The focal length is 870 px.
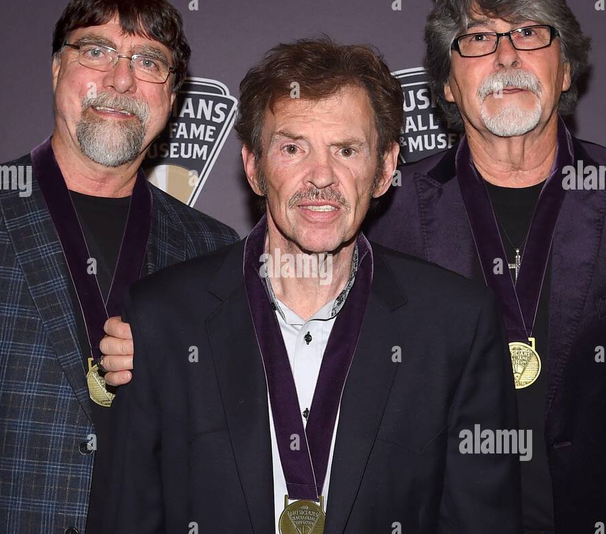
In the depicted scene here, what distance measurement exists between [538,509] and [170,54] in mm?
1896

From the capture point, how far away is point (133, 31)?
287 cm

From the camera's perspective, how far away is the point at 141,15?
288cm

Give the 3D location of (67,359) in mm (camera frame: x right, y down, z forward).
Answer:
(-704, 275, 2576)

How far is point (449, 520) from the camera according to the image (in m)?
2.23

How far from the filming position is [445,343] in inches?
88.4

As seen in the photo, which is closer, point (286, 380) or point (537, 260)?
point (286, 380)

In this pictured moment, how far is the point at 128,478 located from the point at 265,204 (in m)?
0.93

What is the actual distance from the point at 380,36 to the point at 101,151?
4.77ft

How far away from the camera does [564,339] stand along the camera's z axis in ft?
8.80

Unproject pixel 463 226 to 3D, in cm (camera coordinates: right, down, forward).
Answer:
(53, -13, 285)

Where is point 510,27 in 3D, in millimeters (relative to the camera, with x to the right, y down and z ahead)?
(688, -792, 2904)

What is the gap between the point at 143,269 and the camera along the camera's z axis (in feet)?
9.15

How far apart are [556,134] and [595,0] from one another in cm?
103

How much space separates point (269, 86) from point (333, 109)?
0.20 metres

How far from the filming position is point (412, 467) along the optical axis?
217cm

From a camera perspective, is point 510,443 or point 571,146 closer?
point 510,443

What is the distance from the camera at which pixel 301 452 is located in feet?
6.99

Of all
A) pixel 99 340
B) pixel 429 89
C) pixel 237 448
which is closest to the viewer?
pixel 237 448

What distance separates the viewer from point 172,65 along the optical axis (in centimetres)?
295

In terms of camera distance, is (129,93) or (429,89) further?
(429,89)

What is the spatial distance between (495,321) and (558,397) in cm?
54

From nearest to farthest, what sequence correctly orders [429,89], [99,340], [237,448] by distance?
[237,448] < [99,340] < [429,89]
